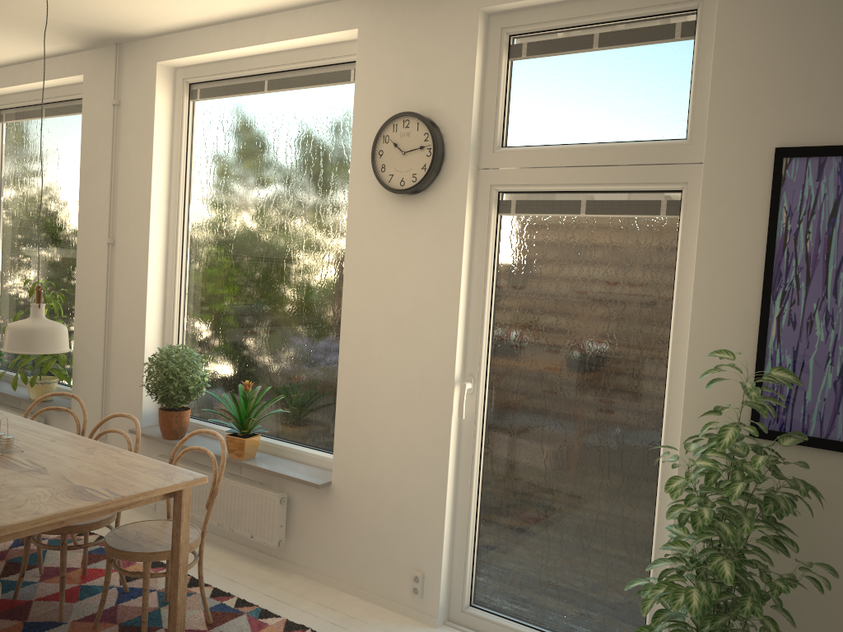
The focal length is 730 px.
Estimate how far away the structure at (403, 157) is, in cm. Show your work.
Endpoints: (407, 112), (407, 194)
Physical span ≈ 37.3 cm
Span in the image = 194 - 112 = 82 px
Depth = focal length * physical span / span in the image = 730 * 37.3 / 82 = 332.1 cm
